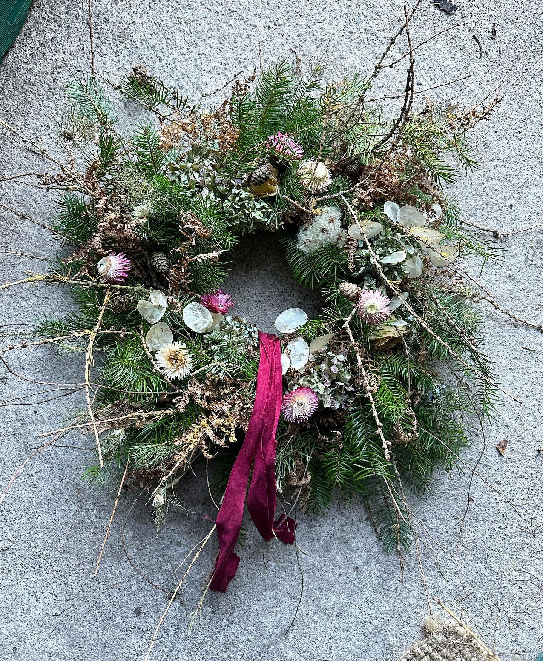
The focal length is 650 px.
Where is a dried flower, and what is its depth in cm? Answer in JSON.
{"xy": [321, 230], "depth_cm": 72.1}
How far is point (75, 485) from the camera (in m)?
0.794
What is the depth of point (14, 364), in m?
0.793
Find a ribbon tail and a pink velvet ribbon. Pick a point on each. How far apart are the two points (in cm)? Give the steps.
Ribbon tail: at (239, 484), depth ≈ 72.7 cm
Pink velvet ribbon: at (261, 472), depth ≈ 71.3 cm
Offset across the image ≈ 3.0 cm
Depth offset = 72.7 - 71.3 = 1.4 cm
Distance = sqrt(offset across the image^2 + depth offset^2) = sqrt(3.0^2 + 1.4^2) = 3.3 cm
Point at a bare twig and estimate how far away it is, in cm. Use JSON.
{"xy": [88, 376], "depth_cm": 64.2}
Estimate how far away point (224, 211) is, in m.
0.712
